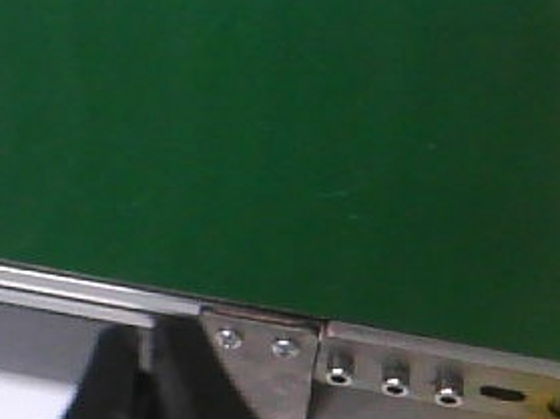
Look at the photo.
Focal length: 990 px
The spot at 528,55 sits 33 centimetres from the camera.
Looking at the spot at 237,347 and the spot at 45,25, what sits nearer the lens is the spot at 237,347.
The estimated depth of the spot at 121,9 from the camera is 33 centimetres.
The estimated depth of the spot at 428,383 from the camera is 28 centimetres.
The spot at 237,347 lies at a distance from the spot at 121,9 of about 13 centimetres.
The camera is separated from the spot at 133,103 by 31 centimetres.
